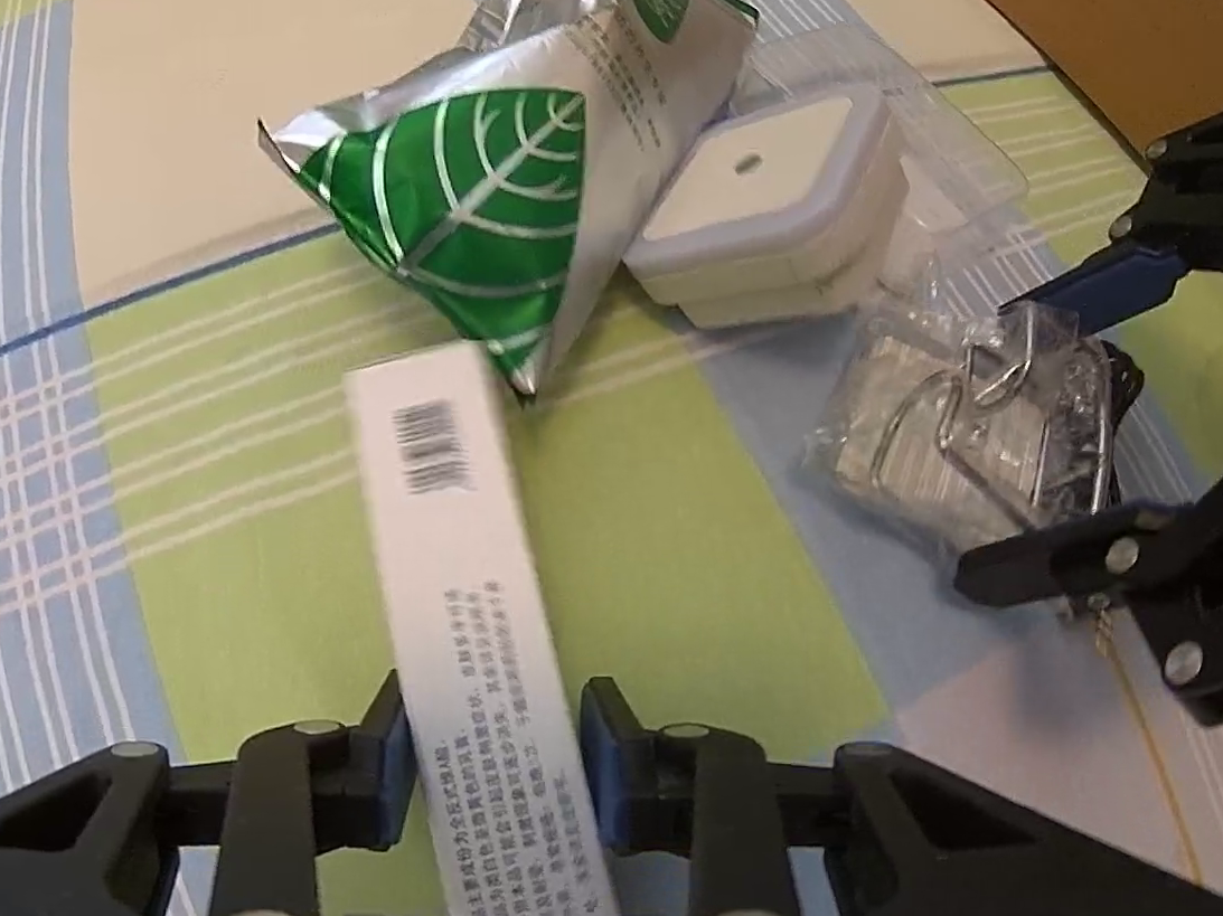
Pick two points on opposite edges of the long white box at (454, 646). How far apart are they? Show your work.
True size ≈ 2.6 cm
Opposite edges: (394, 661), (548, 625)
Size in the image = √((548 - 394)² + (661 - 625)²) = 158 px
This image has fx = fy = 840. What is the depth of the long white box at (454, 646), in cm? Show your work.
Distance = focal length · true size / size in the image = 840 · 2.6 / 158 = 13.8 cm
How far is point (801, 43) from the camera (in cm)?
25.6
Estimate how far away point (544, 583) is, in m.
0.182
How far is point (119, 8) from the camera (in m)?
0.256
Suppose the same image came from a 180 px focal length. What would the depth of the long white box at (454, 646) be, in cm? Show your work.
Distance = focal length · true size / size in the image = 180 · 2.6 / 158 = 3.0 cm
